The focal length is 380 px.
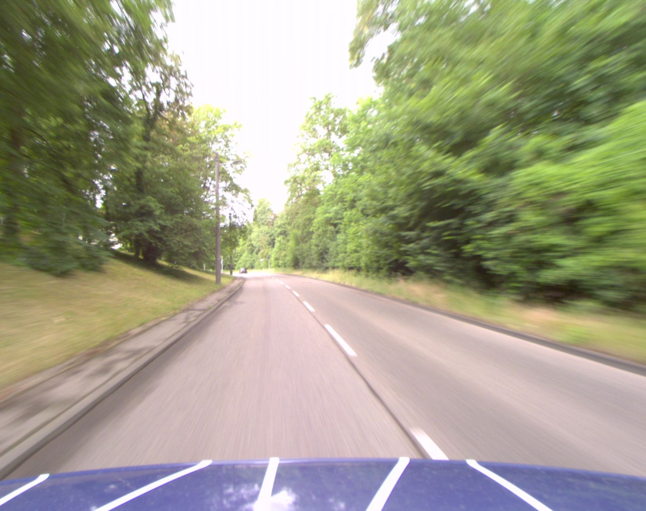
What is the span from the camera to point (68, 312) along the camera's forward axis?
26.4ft

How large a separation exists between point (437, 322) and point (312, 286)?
52.1ft

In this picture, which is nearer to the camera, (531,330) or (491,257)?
(531,330)

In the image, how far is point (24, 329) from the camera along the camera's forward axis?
6380mm

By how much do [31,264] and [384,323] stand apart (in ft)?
31.9

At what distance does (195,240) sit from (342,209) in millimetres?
15509

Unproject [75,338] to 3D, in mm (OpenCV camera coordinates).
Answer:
(-4721, 1582, 6714)

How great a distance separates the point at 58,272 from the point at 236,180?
40708 millimetres

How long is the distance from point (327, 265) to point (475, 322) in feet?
85.5

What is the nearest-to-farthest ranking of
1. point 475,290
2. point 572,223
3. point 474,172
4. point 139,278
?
point 572,223 → point 474,172 → point 475,290 → point 139,278

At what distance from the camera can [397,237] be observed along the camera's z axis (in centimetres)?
1731

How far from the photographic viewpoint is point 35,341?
6.07 m

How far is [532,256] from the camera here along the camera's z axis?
8.97 metres

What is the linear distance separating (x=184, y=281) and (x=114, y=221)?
16.7 feet

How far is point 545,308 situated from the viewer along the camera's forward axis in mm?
10845

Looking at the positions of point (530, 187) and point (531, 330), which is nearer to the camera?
point (531, 330)

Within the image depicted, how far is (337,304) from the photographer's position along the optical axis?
14905mm

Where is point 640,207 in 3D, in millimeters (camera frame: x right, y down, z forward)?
(5727, -851, 7890)

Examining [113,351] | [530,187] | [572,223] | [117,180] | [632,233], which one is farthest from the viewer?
[117,180]

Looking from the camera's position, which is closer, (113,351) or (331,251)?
(113,351)

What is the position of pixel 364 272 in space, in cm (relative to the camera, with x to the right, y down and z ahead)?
(242, 112, 2481)

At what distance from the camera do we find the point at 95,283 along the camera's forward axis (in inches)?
461

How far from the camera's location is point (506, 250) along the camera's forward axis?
9.42 m
